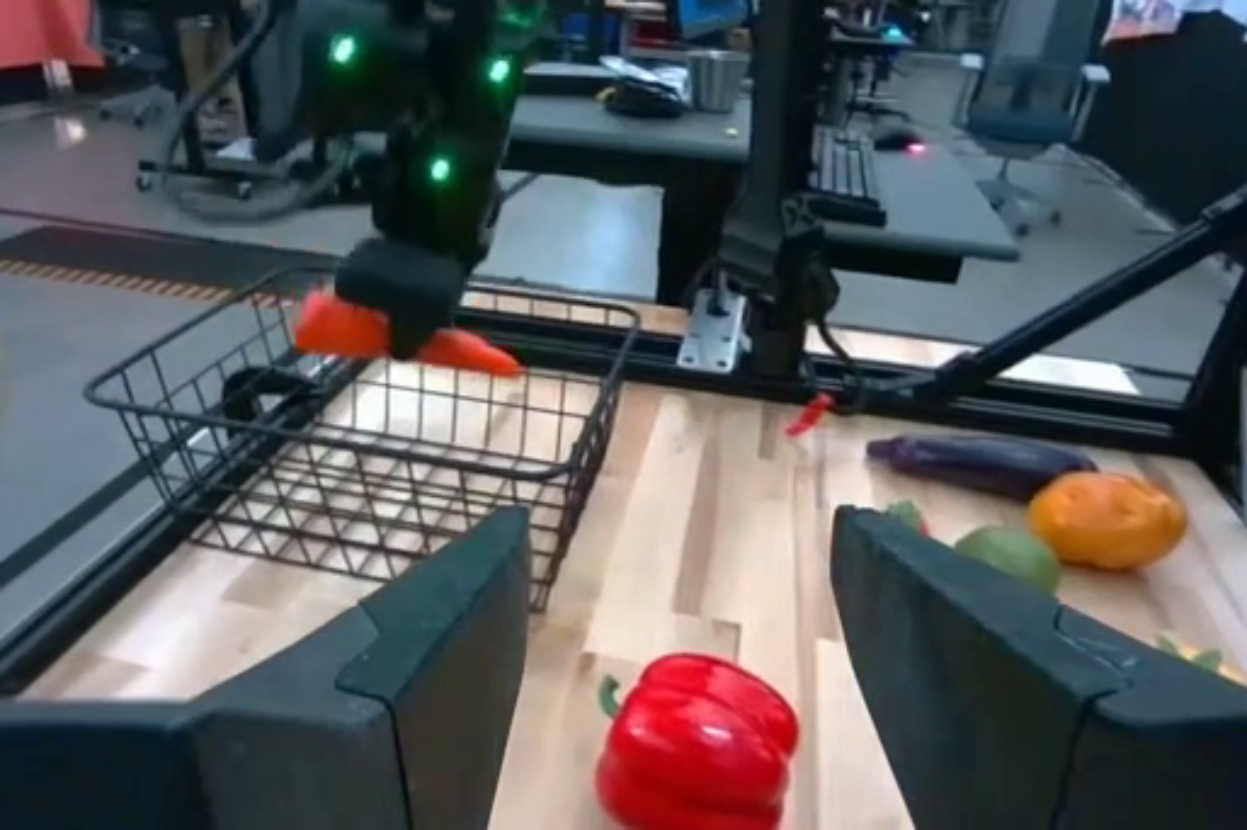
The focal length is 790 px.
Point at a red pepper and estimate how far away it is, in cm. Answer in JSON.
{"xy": [707, 729], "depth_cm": 32.5}
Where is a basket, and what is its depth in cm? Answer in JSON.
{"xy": [258, 467], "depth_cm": 57.6}
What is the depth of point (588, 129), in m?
1.012
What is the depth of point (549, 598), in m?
0.484
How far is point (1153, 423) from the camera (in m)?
0.678
